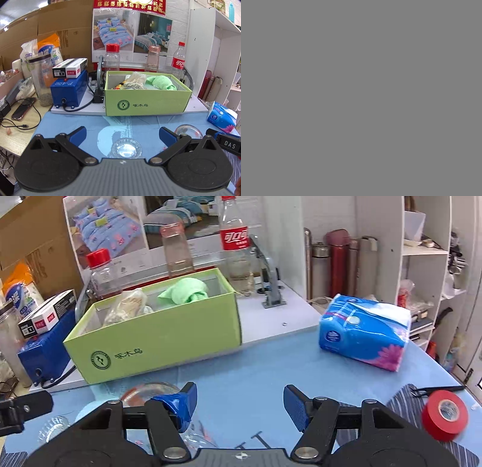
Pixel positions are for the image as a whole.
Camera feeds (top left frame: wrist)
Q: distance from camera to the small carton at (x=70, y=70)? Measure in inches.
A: 13.4 inches
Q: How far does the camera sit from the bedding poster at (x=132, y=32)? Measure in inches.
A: 18.3 inches
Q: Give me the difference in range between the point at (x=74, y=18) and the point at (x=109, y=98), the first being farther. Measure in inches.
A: 3.7 inches
